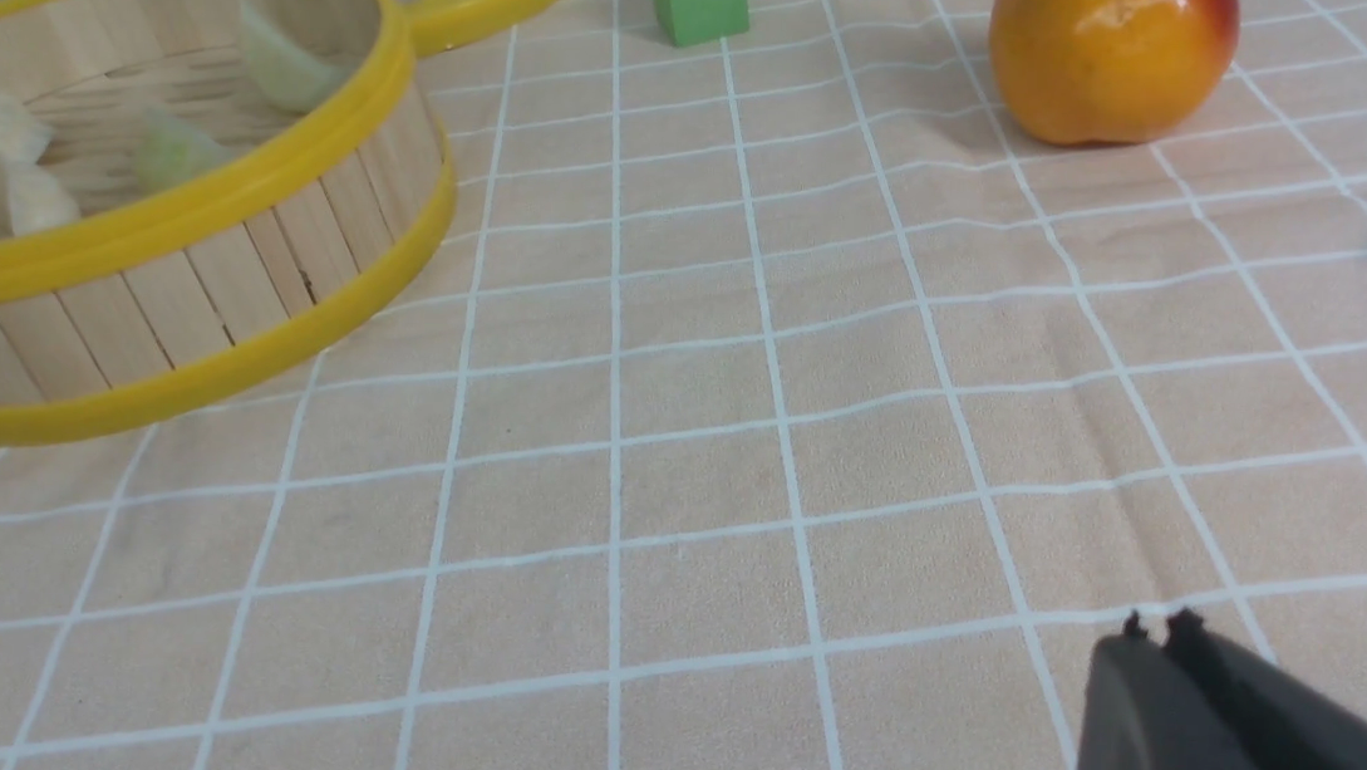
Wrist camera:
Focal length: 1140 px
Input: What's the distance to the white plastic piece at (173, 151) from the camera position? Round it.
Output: about 0.39 m
